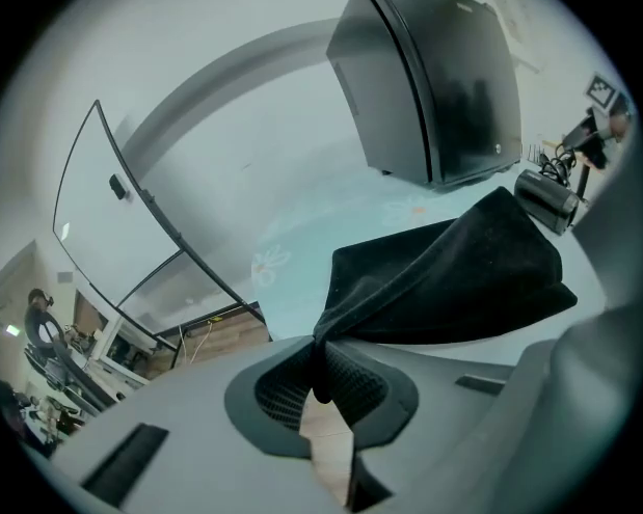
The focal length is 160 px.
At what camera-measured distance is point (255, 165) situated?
0.701m

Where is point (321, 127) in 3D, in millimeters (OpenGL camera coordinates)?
(3, 649, -650)

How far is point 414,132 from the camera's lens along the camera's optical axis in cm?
24.8

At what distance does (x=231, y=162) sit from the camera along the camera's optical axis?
663mm

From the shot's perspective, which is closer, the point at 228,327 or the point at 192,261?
the point at 192,261

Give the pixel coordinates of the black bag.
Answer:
(453, 277)

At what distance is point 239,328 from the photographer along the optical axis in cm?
120.9

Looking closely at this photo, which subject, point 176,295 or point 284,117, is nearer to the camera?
point 284,117

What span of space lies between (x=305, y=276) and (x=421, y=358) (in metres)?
0.228

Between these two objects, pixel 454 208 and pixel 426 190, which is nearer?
pixel 454 208

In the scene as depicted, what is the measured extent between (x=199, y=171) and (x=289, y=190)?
50.7 cm

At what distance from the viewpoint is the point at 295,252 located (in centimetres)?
34.4

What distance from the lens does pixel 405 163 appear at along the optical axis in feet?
1.121

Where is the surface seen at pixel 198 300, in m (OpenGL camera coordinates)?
(-1.062, -0.381, -1.122)

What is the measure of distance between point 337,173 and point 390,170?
0.428 m

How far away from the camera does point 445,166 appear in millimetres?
244

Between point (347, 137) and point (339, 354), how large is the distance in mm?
926

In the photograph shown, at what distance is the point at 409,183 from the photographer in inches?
14.94
